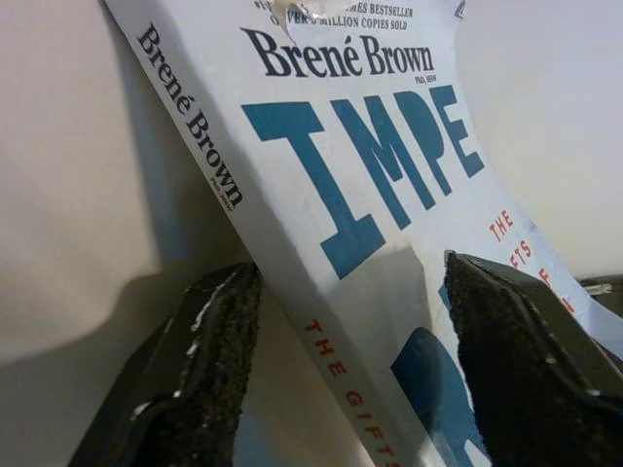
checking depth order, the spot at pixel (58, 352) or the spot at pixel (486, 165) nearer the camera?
The spot at pixel (58, 352)

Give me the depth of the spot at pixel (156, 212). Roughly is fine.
9 cm

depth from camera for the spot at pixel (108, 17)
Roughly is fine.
8 cm

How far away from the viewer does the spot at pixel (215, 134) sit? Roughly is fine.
8 cm

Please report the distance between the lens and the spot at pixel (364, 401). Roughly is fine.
9 cm

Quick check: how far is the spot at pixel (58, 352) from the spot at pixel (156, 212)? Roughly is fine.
3 cm

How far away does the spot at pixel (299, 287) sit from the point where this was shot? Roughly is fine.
9 cm

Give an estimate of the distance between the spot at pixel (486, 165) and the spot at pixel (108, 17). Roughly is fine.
16 cm

